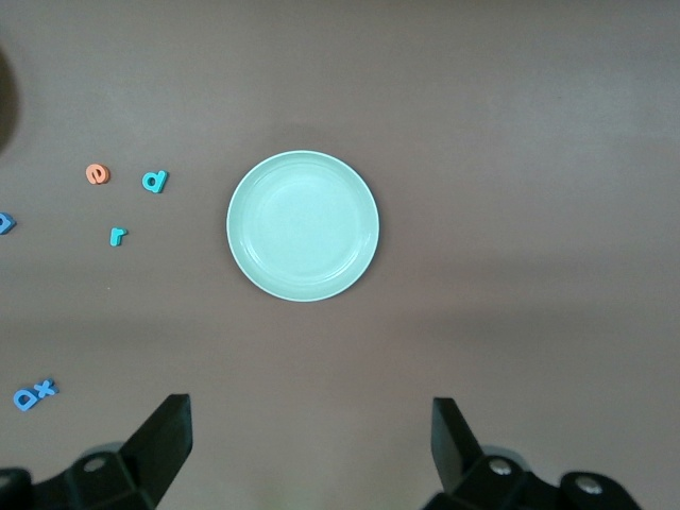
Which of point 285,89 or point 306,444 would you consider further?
point 306,444

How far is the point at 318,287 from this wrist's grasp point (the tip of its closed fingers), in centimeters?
40.3

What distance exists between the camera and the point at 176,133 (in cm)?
53.7

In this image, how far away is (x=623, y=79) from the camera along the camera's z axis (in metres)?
0.53

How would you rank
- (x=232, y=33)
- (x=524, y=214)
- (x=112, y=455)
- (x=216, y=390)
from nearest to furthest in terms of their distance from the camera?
(x=112, y=455) → (x=232, y=33) → (x=524, y=214) → (x=216, y=390)

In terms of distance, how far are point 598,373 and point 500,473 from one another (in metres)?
0.62

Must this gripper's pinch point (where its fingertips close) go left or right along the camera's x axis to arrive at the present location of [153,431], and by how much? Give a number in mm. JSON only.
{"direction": "left", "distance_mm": 46}

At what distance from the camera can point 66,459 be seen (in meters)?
0.63

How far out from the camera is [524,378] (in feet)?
1.99

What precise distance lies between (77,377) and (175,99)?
427 mm

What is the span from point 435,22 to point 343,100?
14.9 centimetres

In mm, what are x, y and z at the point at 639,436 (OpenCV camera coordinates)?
(455, 275, 625)

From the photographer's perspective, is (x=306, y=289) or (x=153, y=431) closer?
(x=153, y=431)

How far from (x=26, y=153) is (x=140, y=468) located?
1.941 ft

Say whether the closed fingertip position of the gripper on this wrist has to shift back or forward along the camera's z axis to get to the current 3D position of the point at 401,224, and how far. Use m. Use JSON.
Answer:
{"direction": "forward", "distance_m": 0.401}

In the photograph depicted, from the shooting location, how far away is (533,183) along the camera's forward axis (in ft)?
1.82

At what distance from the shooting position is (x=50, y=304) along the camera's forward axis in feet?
1.90

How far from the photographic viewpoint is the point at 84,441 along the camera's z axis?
62.0cm

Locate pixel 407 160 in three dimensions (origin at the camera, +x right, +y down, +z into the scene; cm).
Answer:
(8.6, -12.8, 54.9)

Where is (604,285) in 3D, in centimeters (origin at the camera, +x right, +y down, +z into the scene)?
(37.4, 4.1, 58.4)

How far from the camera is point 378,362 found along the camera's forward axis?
0.60 m

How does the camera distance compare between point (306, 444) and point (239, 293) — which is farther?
point (306, 444)

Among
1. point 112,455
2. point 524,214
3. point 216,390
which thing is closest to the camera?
point 112,455

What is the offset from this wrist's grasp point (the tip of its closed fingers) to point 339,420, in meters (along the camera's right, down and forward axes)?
(0.006, 0.186, 0.453)

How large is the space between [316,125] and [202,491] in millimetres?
579

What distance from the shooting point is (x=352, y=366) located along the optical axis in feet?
1.97

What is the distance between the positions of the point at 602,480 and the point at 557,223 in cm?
53.5
